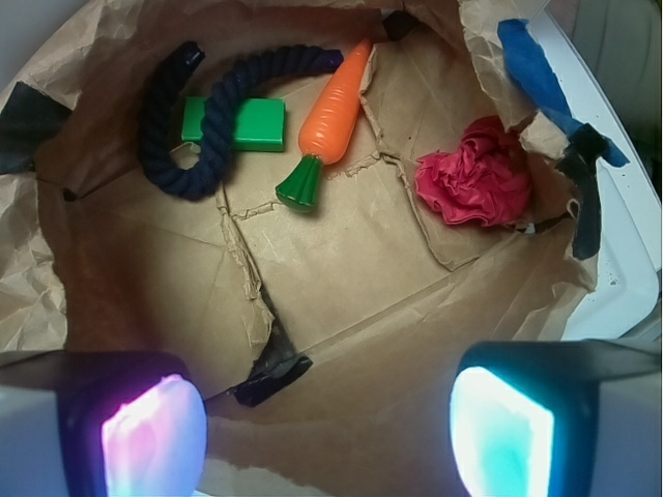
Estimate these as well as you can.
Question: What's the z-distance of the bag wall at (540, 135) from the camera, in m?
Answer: Looks like 0.110 m.

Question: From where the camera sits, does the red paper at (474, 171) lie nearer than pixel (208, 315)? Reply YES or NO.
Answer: YES

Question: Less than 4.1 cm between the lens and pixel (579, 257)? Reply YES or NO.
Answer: NO

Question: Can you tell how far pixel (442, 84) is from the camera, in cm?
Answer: 21.7 cm or so.

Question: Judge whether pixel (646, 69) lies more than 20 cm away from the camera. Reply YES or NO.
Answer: YES

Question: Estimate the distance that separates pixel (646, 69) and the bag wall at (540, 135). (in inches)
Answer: approx 14.3 in

